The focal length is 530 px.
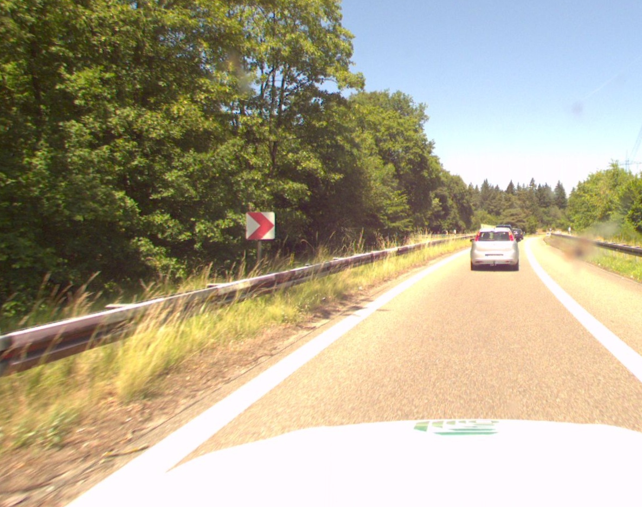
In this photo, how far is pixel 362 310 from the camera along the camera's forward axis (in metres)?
9.58

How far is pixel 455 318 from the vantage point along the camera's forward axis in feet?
27.7

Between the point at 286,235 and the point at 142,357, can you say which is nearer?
the point at 142,357

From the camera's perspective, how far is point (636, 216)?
153 feet

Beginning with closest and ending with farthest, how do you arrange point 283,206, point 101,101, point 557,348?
1. point 557,348
2. point 101,101
3. point 283,206

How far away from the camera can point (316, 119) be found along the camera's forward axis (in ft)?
83.7

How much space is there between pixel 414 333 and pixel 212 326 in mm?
2642

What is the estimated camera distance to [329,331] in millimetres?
7794

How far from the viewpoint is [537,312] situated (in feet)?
28.5

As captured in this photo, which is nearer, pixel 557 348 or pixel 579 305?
pixel 557 348

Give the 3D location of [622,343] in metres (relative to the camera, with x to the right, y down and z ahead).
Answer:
(3.86, 1.17, 6.11)

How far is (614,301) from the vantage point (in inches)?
379

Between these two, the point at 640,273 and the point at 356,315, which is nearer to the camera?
the point at 356,315

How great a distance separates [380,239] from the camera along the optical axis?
36.7m

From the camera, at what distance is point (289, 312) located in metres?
8.32

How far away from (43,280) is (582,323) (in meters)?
11.3

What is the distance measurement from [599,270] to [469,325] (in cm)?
1137

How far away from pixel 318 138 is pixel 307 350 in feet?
67.9

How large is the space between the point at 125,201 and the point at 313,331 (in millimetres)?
9109

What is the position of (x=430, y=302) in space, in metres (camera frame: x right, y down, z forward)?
(2.23, 0.98, 10.35)

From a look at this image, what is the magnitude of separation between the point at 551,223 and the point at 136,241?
218 ft

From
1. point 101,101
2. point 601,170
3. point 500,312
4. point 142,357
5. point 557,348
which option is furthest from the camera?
point 601,170

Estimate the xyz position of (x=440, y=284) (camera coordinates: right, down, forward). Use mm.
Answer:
(3162, 808, 13425)
